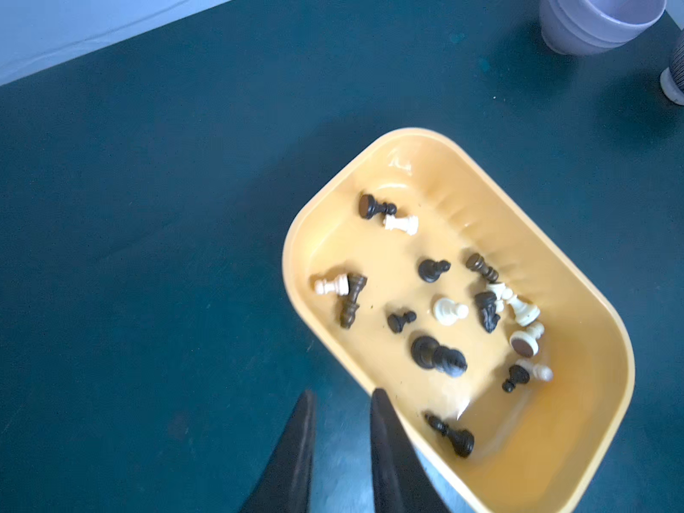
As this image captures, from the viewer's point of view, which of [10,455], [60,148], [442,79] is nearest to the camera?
[10,455]

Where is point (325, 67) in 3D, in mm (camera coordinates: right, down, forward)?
(-16, -178, 285)

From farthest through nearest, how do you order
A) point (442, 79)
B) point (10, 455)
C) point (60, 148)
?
point (442, 79) > point (60, 148) > point (10, 455)

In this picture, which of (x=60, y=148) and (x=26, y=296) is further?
(x=60, y=148)

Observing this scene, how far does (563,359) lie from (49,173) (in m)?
0.444

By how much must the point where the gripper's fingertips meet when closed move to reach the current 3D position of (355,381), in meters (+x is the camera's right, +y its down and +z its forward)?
(0.011, 0.047, 0.139)

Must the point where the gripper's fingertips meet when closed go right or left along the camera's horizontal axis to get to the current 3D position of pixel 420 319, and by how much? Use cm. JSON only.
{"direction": "right", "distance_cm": 6.6}

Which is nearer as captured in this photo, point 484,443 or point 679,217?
point 484,443

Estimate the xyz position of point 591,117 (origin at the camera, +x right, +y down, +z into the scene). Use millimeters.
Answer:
(282, -147, 321)

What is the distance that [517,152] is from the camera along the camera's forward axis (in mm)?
298

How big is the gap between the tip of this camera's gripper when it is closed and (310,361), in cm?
14.3

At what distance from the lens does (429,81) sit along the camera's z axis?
0.299m

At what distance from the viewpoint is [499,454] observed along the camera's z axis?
0.764 ft

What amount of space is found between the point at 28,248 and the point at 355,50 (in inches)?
12.90

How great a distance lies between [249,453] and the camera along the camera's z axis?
216 millimetres

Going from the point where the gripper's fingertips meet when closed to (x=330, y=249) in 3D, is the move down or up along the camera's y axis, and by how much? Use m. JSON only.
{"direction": "up", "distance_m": 0.055}

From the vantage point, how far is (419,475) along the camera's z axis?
0.063 metres

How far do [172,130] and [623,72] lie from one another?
511 mm

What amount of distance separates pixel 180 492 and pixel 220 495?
0.027 meters

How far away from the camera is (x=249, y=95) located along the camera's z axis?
10.55 inches

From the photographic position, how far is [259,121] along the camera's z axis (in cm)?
26.4

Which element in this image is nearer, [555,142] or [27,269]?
[27,269]

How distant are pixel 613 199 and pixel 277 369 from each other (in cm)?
37.8

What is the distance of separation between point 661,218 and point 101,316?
0.545 meters

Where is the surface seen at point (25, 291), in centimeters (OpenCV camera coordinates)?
(-23.5, 2.4, 21.3)

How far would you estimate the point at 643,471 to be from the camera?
0.846ft

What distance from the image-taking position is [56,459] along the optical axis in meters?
0.199
